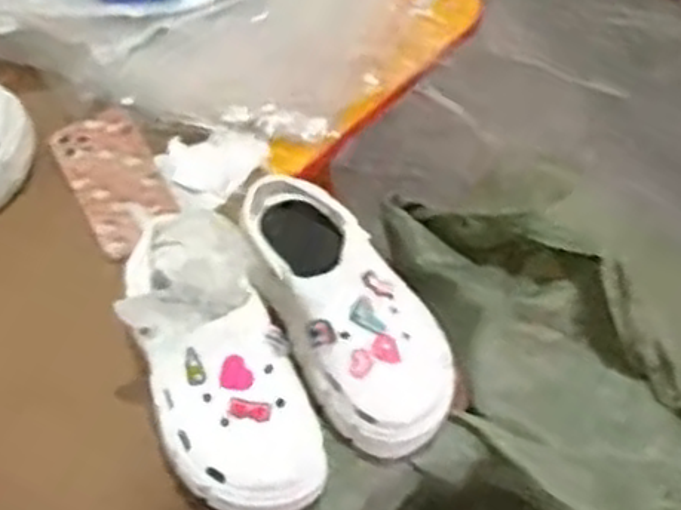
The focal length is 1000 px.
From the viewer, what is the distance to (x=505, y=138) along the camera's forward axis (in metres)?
1.704

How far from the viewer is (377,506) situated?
2.581 feet

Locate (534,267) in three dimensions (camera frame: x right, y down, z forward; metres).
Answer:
(0.217, 0.016, 1.128)

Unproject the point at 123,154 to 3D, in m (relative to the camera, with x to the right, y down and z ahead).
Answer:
(-0.200, -0.091, 0.922)

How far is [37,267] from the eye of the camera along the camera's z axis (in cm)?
98.5

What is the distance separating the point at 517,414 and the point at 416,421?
10.24 inches

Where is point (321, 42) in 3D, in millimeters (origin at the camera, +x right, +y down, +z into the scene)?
(-20, -213, 1026)

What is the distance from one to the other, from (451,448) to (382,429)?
0.075m

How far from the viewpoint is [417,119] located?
1691mm

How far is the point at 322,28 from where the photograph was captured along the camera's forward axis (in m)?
1.024

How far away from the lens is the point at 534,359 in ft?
3.185

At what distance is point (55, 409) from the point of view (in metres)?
0.995

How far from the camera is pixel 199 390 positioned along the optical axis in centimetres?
73.2

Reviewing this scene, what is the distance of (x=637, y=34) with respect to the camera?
71.69 inches

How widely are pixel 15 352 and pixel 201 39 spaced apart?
36.1 centimetres

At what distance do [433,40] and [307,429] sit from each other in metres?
0.471

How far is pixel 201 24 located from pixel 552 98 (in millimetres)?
898
